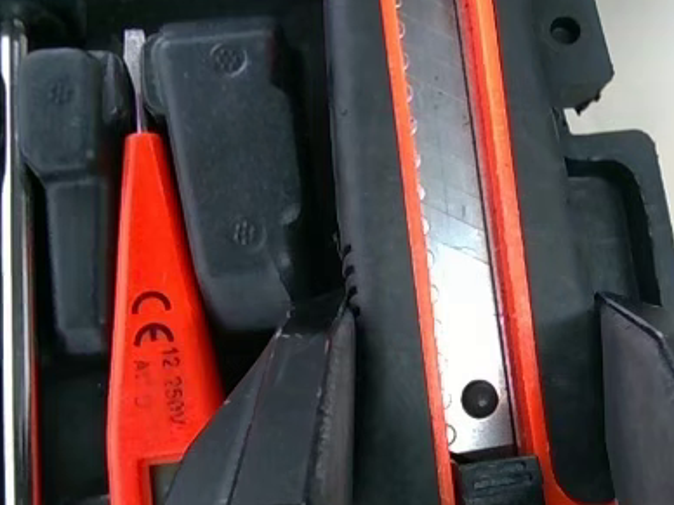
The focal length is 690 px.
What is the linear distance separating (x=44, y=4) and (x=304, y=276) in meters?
0.062

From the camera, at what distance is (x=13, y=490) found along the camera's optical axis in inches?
3.98

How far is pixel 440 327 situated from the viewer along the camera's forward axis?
9.5 centimetres

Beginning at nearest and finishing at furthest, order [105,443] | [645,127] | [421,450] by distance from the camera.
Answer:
1. [421,450]
2. [105,443]
3. [645,127]

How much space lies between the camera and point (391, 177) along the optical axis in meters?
0.098

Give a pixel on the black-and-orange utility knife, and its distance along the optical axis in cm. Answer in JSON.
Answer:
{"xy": [440, 257], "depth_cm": 9.8}

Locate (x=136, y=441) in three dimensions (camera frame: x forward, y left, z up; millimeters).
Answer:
(99, 28, -27)

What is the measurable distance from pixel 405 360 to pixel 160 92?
0.057 meters

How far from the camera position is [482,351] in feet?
0.307

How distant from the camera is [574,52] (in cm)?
10.5

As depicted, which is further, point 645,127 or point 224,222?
point 645,127

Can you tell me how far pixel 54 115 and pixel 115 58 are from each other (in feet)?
0.044

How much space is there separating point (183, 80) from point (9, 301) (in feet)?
0.138

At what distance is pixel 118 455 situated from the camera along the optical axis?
0.324 ft

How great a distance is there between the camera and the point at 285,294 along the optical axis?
10.5cm

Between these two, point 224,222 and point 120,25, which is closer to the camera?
point 224,222

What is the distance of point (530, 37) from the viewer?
0.339 feet

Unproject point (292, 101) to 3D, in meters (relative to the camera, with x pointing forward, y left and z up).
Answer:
(0.112, 0.007, 0.024)
